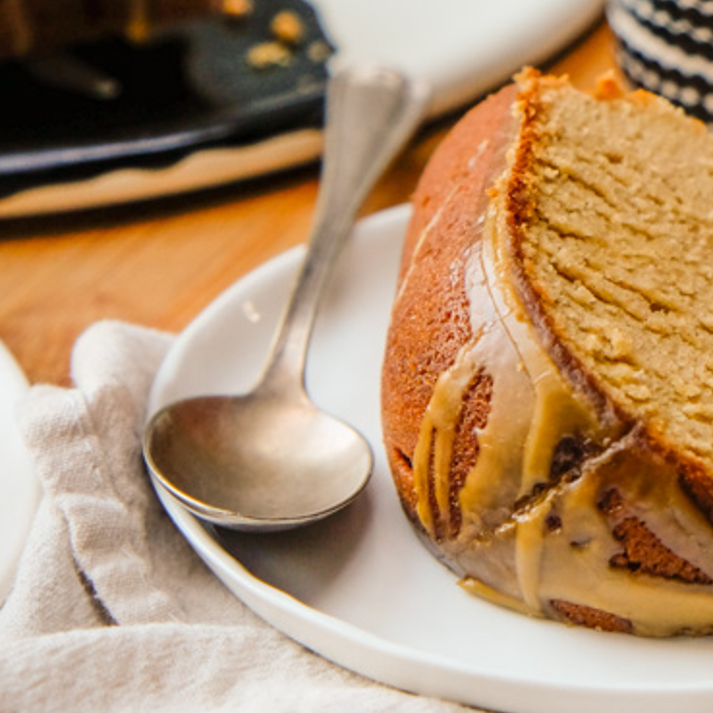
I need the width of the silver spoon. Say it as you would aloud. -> Twenty-five millimetres
